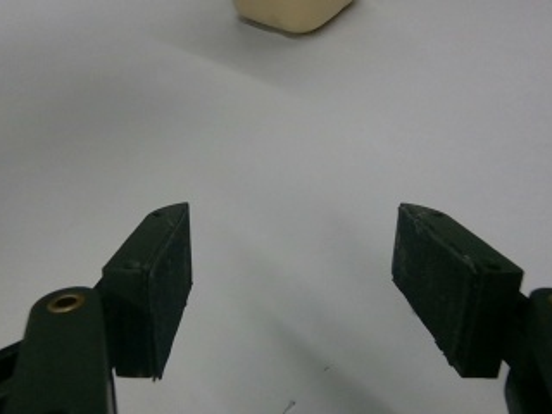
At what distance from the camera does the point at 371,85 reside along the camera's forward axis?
23.2 cm

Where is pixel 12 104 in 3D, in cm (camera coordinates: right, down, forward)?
(-19.5, -7.6, 26.7)

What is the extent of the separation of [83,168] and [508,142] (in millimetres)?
234

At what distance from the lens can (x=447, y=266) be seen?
0.263 feet

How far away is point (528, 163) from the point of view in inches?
7.26

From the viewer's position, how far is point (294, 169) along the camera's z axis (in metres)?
0.199

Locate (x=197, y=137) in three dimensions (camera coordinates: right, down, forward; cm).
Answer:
(-4.7, -4.2, 22.3)

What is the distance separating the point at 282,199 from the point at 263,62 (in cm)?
12.0

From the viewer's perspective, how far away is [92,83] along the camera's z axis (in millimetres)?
270

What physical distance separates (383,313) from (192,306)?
0.261 ft

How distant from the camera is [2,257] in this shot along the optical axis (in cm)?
18.7

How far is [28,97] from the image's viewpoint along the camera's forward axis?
0.886ft

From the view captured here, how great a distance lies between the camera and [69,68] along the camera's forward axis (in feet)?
0.940

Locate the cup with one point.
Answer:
(288, 12)

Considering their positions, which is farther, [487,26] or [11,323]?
[487,26]

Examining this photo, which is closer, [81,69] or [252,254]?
[252,254]

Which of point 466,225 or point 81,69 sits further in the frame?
point 81,69

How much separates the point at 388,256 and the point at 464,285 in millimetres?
92
